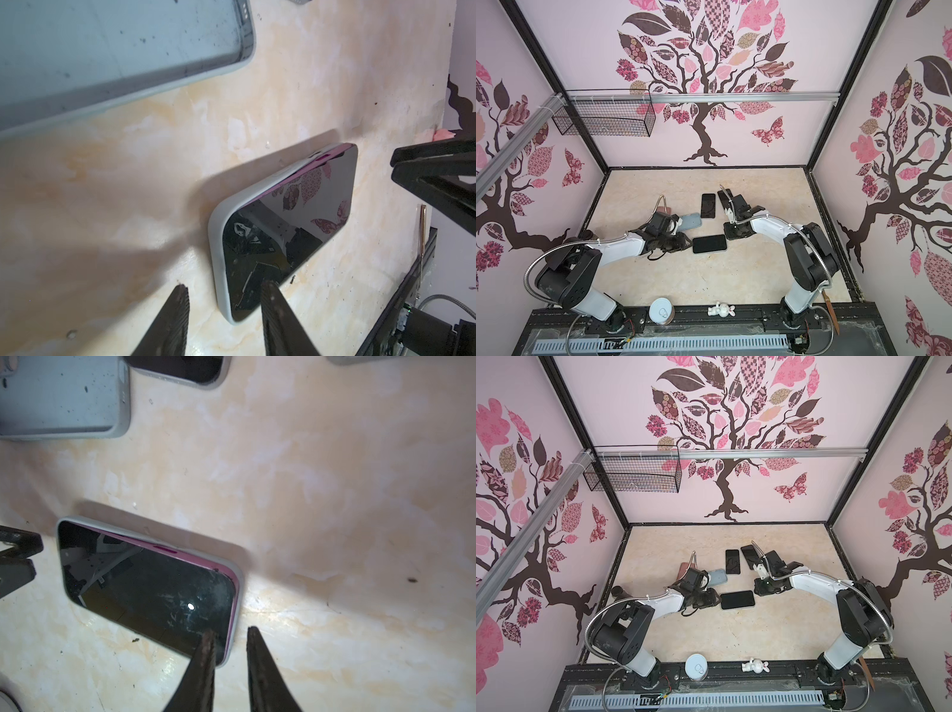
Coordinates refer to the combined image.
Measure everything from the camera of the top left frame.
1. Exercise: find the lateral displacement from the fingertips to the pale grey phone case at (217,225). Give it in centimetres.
Approximately 0.2 centimeters to the left.
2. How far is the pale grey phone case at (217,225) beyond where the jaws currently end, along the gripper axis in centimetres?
I'd say 2.4 centimeters.
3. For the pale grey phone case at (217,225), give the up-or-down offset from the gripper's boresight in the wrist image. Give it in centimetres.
Should be 1.9 centimeters up.
